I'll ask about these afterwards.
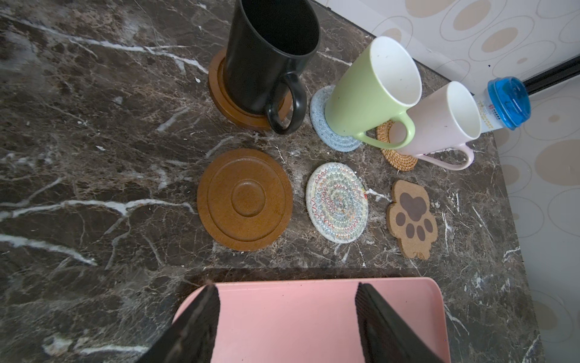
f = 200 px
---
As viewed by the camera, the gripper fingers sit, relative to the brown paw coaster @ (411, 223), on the left.
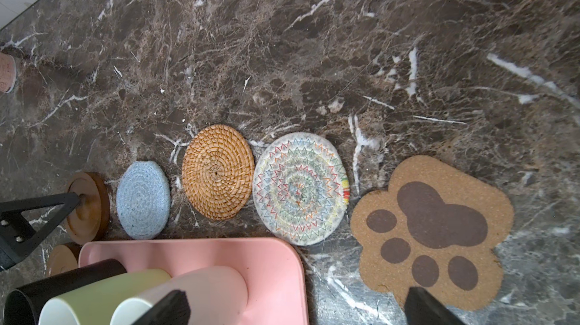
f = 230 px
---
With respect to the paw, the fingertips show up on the left side of the frame.
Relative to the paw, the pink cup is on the left in the image.
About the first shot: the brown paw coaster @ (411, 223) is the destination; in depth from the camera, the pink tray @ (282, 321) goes farther
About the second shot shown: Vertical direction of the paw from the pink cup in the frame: up
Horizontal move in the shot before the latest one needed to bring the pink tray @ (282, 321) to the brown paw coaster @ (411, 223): right.
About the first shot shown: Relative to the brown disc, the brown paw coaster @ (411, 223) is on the right in the image.
